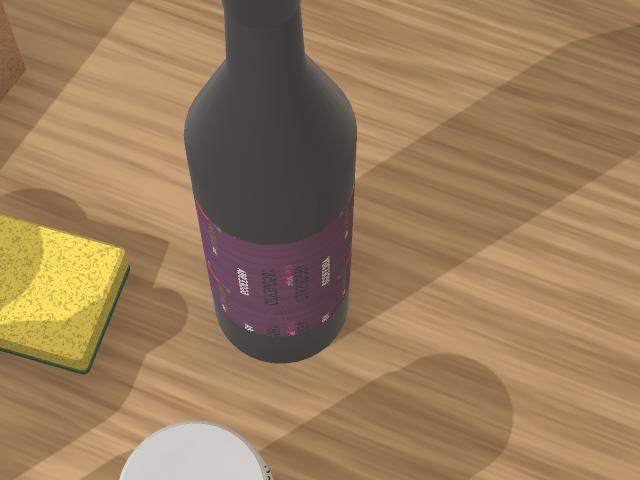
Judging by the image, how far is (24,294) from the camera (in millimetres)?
712

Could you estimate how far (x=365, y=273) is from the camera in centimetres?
74.6

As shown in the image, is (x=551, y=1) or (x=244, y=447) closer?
(x=244, y=447)

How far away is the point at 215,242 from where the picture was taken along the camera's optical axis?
24.04 inches

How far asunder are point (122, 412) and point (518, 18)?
349mm

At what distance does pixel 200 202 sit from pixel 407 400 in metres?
0.19

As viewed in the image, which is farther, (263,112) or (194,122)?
(194,122)

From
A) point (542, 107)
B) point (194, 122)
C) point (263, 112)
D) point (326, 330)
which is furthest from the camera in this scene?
point (542, 107)

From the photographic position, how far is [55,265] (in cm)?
72.0

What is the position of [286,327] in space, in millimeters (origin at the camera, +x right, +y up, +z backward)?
(-17, -45, -675)

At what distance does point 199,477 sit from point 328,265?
125 mm

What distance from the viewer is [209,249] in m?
0.63

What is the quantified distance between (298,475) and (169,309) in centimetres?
12.1

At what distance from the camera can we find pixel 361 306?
0.74 metres

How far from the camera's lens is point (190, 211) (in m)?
0.76

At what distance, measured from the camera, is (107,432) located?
0.70 m

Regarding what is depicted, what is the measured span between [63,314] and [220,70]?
227 millimetres

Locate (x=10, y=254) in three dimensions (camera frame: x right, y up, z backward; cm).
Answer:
(-17.1, -0.8, -72.3)

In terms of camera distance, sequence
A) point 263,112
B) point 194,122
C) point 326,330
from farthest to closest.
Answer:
point 326,330
point 194,122
point 263,112

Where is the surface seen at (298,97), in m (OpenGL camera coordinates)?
(-0.009, 0.057, -0.524)

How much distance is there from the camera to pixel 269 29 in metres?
0.48

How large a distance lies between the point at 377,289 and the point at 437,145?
10.2 cm
